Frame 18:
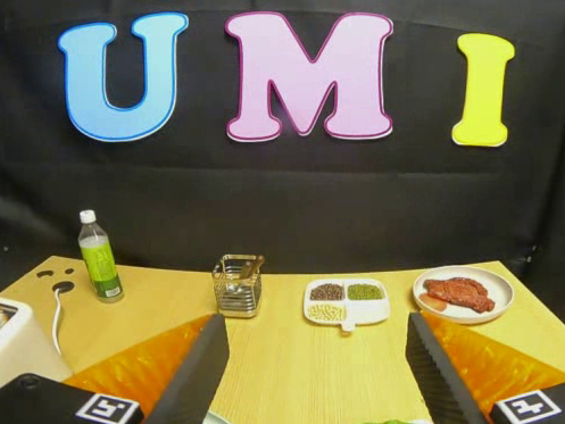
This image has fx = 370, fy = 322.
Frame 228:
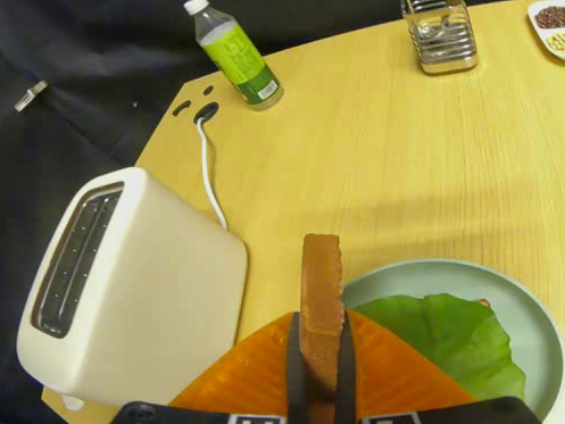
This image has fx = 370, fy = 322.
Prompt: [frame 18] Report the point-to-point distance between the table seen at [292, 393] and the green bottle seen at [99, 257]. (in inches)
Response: 17.7 inches.

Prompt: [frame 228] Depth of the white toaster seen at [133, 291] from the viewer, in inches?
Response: 8.5 inches.

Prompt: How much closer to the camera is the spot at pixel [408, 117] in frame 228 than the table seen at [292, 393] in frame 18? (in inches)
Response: 3.0 inches.

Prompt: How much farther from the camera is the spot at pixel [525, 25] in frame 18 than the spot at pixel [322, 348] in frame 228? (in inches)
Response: 21.7 inches.

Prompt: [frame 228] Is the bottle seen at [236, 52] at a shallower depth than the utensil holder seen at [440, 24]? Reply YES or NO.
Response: NO.

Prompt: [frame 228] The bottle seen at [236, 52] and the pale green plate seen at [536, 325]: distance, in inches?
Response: 19.0 inches.

